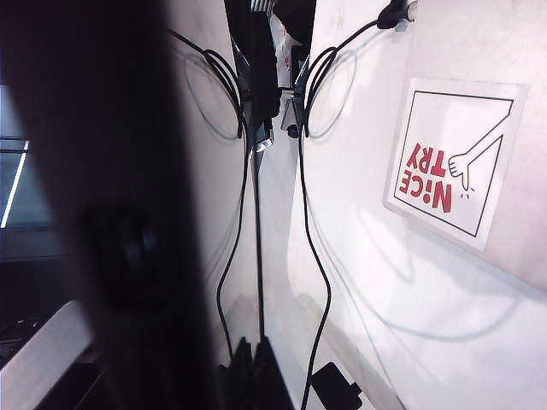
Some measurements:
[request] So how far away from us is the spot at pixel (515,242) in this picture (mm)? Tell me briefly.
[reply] 201 mm, roughly.
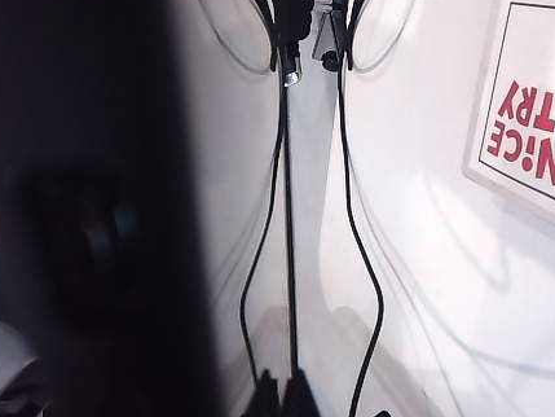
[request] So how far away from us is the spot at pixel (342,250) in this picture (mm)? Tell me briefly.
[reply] 482 mm, roughly.
